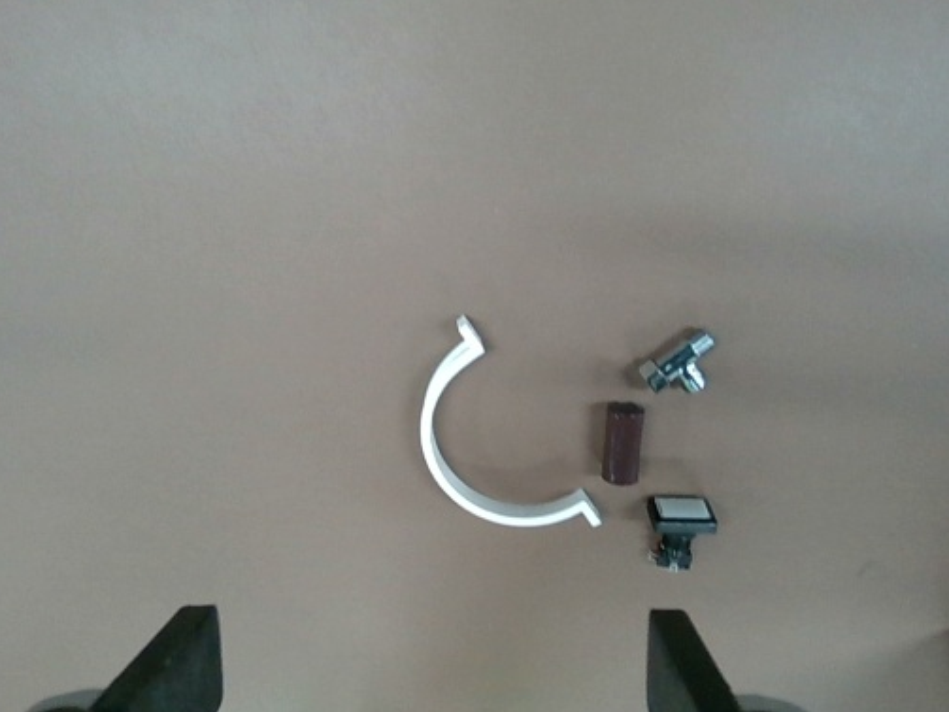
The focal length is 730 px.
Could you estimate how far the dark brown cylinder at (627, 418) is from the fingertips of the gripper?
0.418 metres.
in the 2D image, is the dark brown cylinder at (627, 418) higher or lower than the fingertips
Higher.
